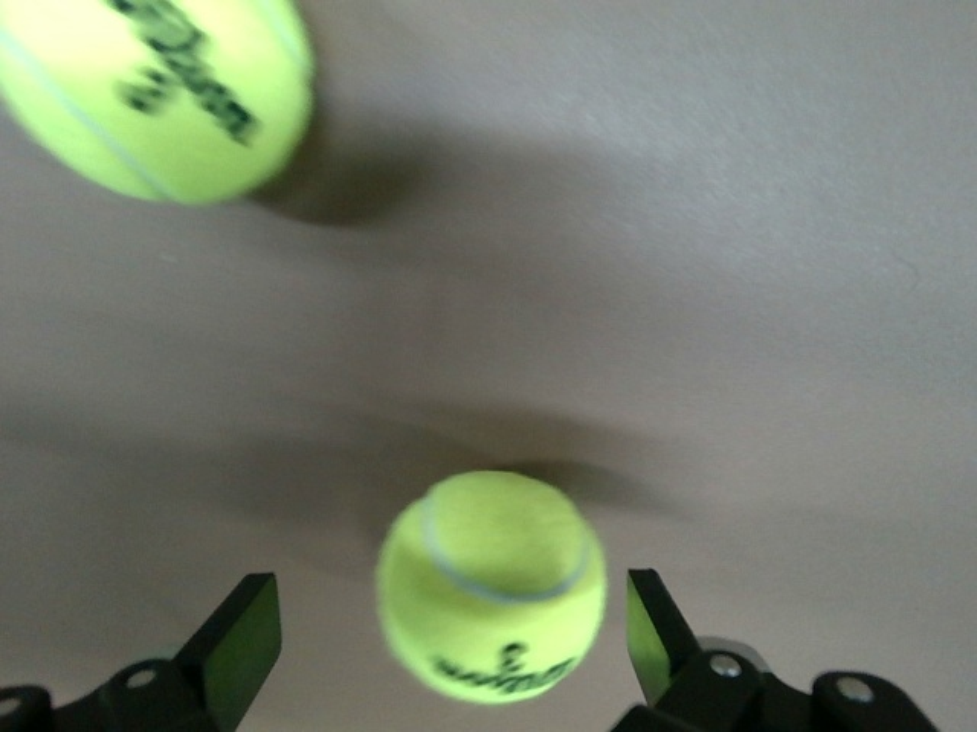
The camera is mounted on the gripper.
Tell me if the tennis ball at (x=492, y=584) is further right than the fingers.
yep
